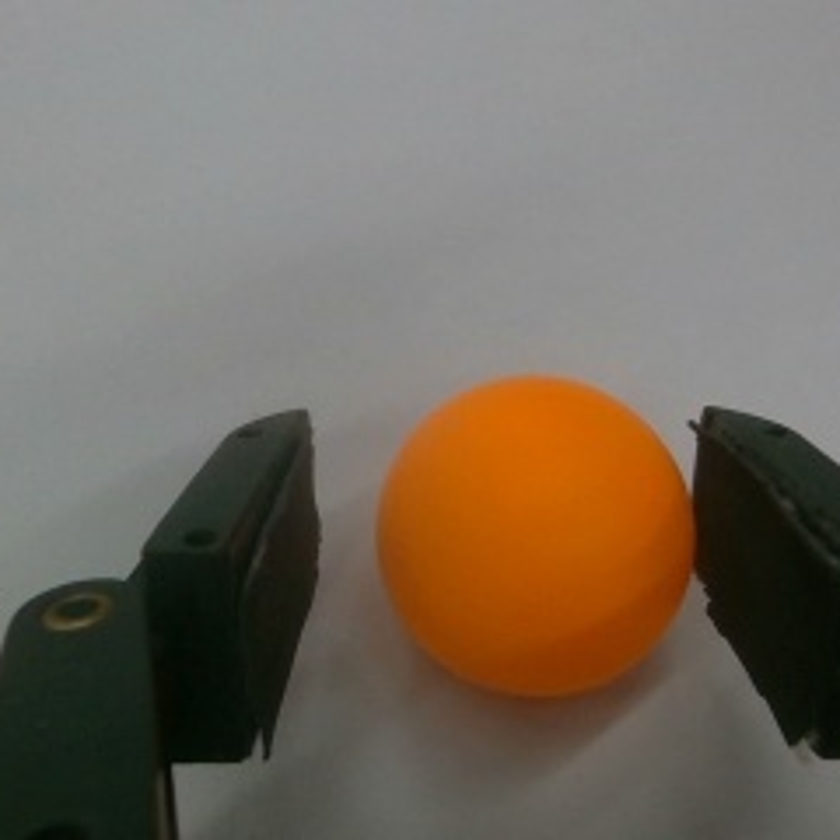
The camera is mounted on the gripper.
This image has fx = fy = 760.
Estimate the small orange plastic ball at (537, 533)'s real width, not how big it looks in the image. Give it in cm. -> about 3.6 centimeters
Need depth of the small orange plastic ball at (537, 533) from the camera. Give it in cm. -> about 8.3 centimeters
